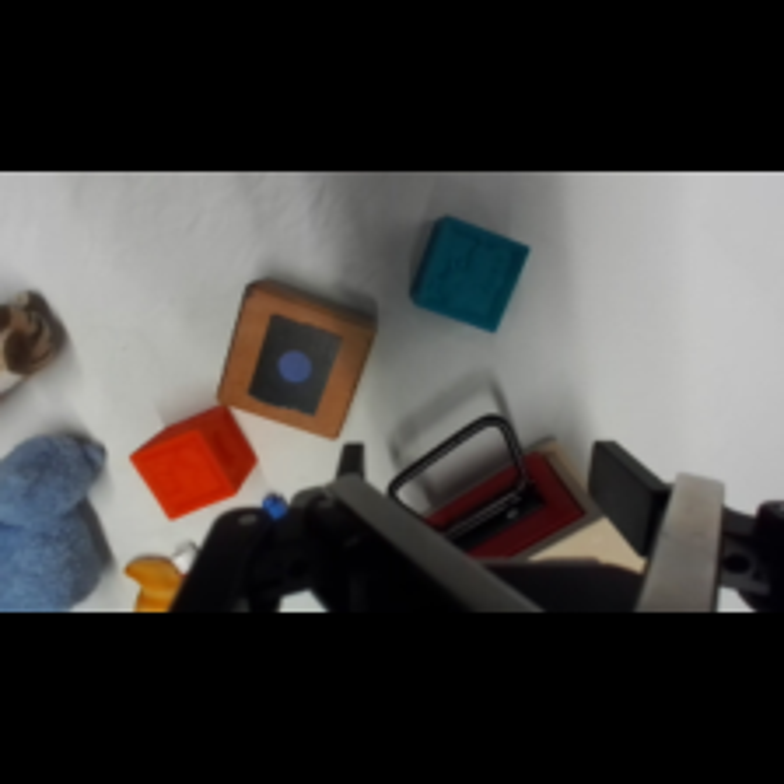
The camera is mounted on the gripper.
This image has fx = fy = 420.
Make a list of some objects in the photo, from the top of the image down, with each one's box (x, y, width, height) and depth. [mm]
teal cube: [410, 217, 118, 115], 257 mm
wooden box: [217, 280, 157, 158], 281 mm
brown and white toy: [0, 294, 63, 102], 283 mm
orange toy: [133, 406, 126, 116], 290 mm
blue plush toy: [0, 438, 105, 174], 314 mm
orange toy: [126, 560, 60, 52], 363 mm

